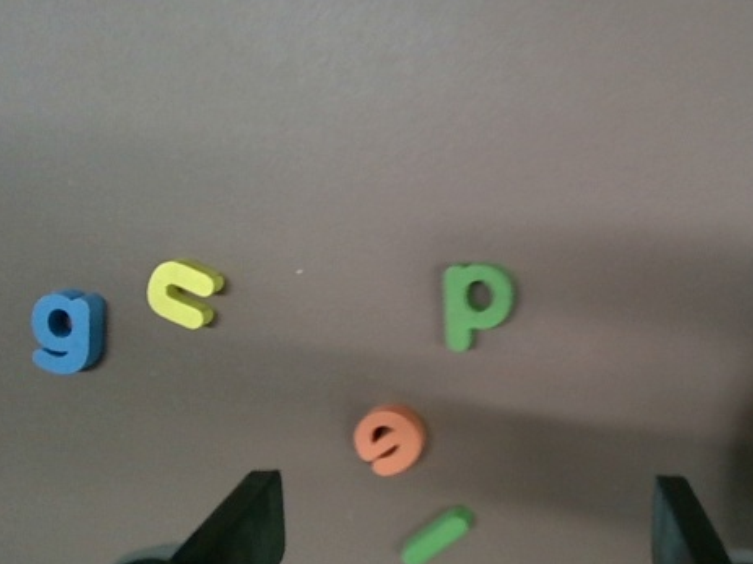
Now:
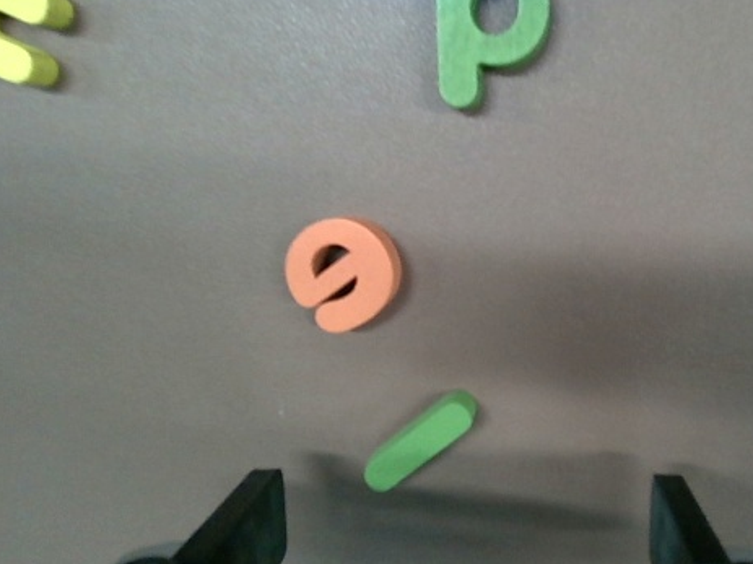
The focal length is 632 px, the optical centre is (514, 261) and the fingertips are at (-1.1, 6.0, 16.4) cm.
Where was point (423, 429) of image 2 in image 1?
[439, 531]
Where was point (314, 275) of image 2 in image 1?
[371, 443]
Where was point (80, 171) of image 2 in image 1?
[226, 373]
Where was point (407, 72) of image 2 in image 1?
[426, 329]
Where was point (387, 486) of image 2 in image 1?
out of view
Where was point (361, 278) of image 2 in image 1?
[400, 445]
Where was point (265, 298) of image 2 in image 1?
[339, 455]
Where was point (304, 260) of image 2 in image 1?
[366, 435]
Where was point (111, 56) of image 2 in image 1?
[246, 308]
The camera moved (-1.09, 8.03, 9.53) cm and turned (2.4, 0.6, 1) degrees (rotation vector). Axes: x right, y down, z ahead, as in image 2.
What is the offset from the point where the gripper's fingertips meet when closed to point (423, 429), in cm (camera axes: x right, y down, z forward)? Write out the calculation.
In image 1: (439, 531)
Lens distortion: small
With the camera's turn undone = (439, 531) rotated by (-2.4, -0.6, -1) degrees = (436, 565)
Disparity in y = 565 - 429 = 136 px
Pixels from centre = 565 - 261 = 304 px
Depth = (focal length * move down - pixels from centre * move ahead) / disparity = (632 * 8.03 - 304 * 9.53) / 136 = (5074.96 - 2897.12) / 136 = 2177.84 / 136 = 16.0 cm
Right of the camera = (x - centre x) * depth / focal length = (423 - 514) * 16.0 / 632 = -2.3 cm
Down from the camera = (y - centre y) * depth / focal length = (429 - 261) * 16.0 / 632 = 4.3 cm
Offset = (right, down, depth) - fingertips = (-2.3, 4.3, 16.0) - (-1.1, 6.0, 16.4) = (-1.2, -1.7, -0.4) cm
Would the fingertips close on that exact spot? maybe
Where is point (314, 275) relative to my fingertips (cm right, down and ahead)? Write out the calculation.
In image 1: (371, 443)
Lens distortion: small
With the camera's turn undone = (371, 443) rotated by (-2.4, -0.6, -1) degrees = (366, 475)
Disparity in y = 475 - 275 = 200 px
Pixels from centre = 475 - 261 = 214 px
Depth = (focal length * move down - pixels from centre * move ahead) / disparity = (632 * 8.03 - 214 * 9.53) / 200 = (5074.96 - 2039.42) / 200 = 3035.54 / 200 = 15.2 cm
Right of the camera = (x - centre x) * depth / focal length = (314 - 514) * 15.2 / 632 = -4.8 cm
Down from the camera = (y - centre y) * depth / focal length = (275 - 261) * 15.2 / 632 = 0.3 cm
Offset = (right, down, depth) - fingertips = (-4.8, 0.3, 15.2) - (-1.1, 6.0, 16.4) = (-3.7, -5.7, -1.2) cm
Would the fingertips close on that exact spot? no
